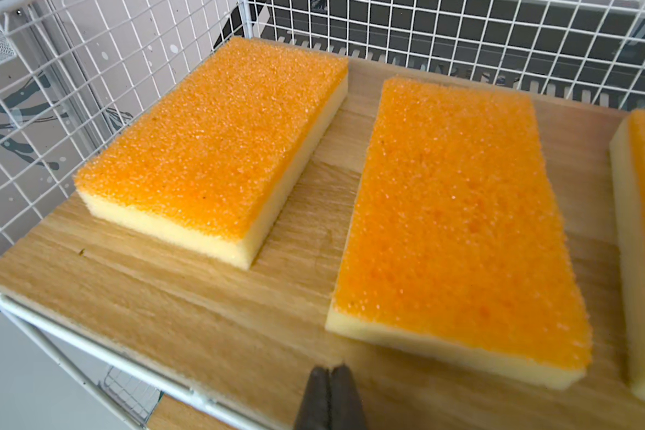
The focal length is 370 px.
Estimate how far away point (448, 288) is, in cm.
10.6
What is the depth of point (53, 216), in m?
0.148
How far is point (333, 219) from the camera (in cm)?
14.9
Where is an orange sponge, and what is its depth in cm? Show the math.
Location: (455, 284)
Edges: (357, 197), (566, 247)
Size in the image = sqrt((566 - 357)**2 + (247 - 197)**2) = 215 px
True size ~ 6.7 cm
Distance = focal length * true size / size in the image = 370 * 6.7 / 215 = 11.5 cm
